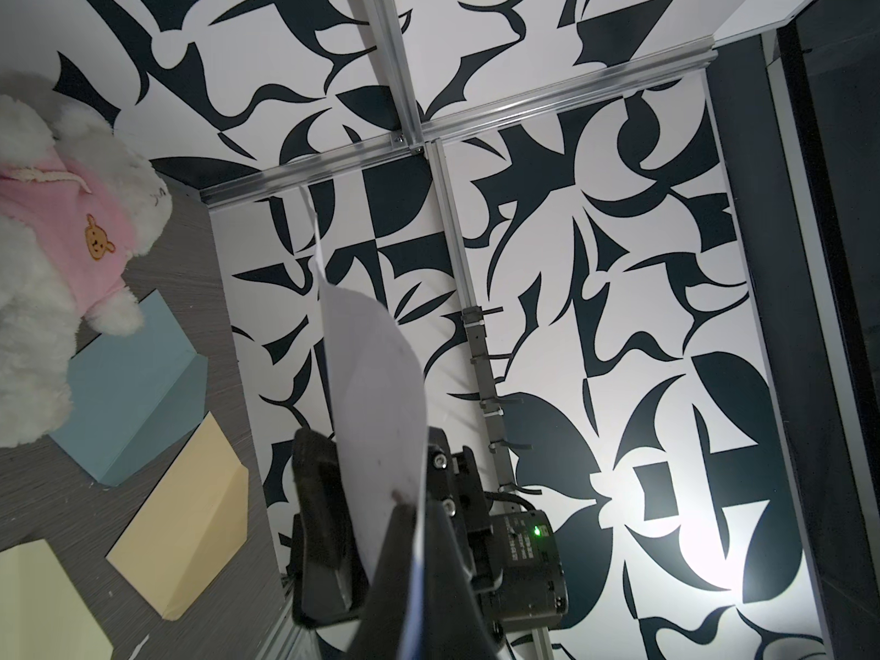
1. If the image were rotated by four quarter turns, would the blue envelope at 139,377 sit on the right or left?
left
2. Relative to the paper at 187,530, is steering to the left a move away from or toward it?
toward
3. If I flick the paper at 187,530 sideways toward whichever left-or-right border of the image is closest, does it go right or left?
left
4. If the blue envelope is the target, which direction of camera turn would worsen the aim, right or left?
right
